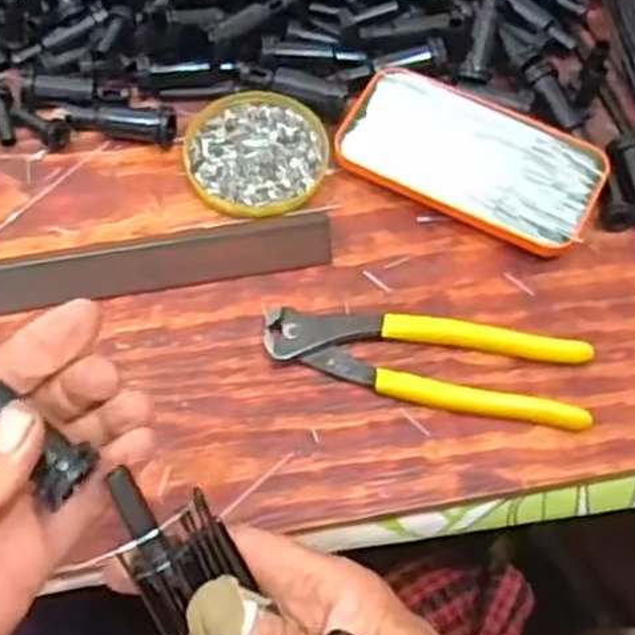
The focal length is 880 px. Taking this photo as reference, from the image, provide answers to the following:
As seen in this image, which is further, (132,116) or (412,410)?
(132,116)

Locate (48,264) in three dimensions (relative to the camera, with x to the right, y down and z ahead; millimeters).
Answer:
(-148, -29, 471)

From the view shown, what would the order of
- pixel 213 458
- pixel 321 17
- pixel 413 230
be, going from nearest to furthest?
pixel 213 458, pixel 413 230, pixel 321 17

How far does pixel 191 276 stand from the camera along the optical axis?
0.484 metres

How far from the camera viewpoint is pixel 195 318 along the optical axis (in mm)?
473

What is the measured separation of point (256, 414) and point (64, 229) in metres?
0.156

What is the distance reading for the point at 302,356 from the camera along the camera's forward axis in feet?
1.507

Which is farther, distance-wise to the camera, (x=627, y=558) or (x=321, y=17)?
(x=627, y=558)

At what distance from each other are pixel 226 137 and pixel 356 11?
11.9 centimetres

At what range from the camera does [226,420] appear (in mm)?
449

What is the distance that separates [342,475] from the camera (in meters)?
0.443

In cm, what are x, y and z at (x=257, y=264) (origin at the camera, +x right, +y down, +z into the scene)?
(-3.4, -3.0, 49.0)

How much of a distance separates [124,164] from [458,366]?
0.745ft

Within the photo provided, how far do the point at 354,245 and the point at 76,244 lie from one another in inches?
6.23

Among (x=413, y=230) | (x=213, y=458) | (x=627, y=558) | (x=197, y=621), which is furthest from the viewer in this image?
(x=627, y=558)

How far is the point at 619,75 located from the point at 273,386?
0.300 meters

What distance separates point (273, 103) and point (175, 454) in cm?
22.7

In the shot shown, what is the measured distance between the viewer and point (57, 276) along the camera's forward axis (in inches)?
18.58

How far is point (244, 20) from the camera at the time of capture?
0.526 metres

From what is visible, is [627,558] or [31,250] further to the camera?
[627,558]

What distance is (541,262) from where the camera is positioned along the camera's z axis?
19.66 inches

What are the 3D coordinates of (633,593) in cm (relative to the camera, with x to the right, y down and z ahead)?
(40.2, 35.4, 118.4)

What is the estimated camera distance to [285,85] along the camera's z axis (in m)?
0.526
